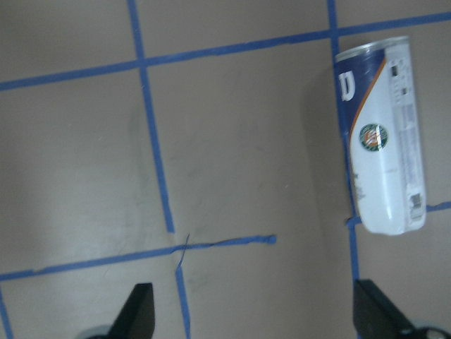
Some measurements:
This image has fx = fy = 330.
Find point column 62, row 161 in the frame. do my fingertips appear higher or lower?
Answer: The fingertips are lower in the frame.
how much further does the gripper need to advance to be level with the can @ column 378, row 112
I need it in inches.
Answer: About 8.1 in.
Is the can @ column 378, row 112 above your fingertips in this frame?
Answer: Yes.
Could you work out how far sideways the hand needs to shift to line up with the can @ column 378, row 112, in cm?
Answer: Something like 14.9 cm right.
